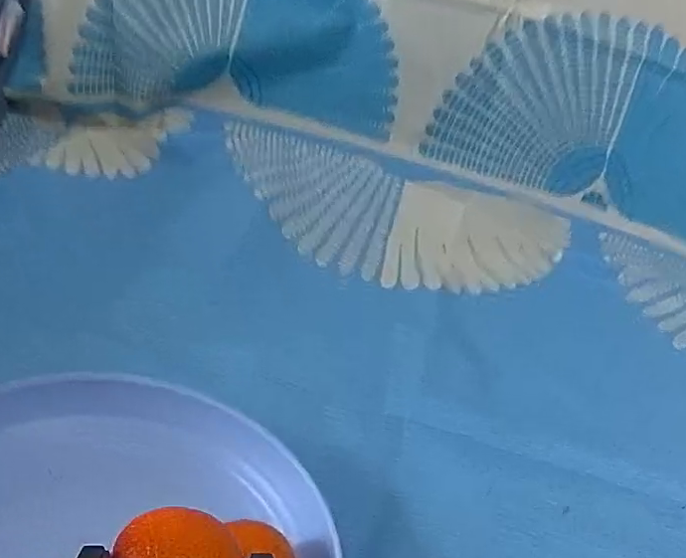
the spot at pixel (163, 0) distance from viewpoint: 53.8 centimetres
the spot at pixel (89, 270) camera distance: 42.2 centimetres
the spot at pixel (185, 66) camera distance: 55.5 centimetres
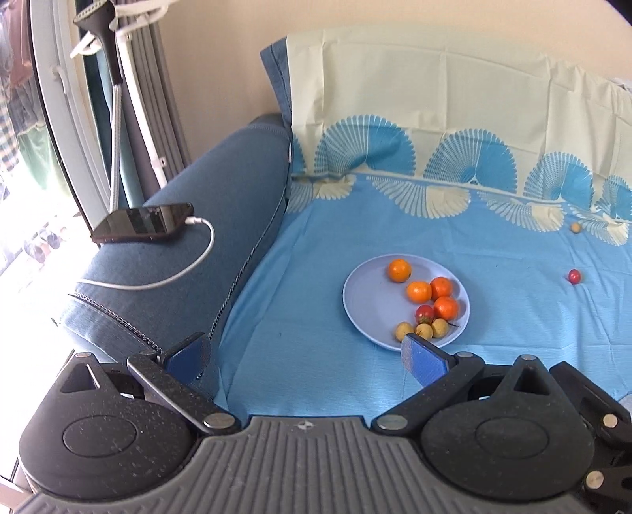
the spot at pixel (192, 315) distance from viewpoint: 33.3 centimetres
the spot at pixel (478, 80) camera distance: 53.0 centimetres
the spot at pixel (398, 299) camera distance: 44.0 centimetres
